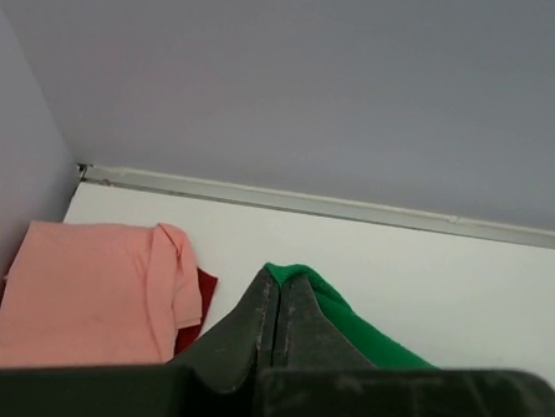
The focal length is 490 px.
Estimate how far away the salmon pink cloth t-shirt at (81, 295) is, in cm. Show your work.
Actual size ≈ 23.0 cm
Opposite edges: (4, 295), (199, 295)
Size in pixels = 199 − 4 = 195 px
Distance from the camera = focal length × actual size / size in pixels = 490 × 23.0 / 195 = 57.8 cm
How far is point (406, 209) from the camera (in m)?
0.788
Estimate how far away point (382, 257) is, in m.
0.735
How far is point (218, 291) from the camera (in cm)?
67.7
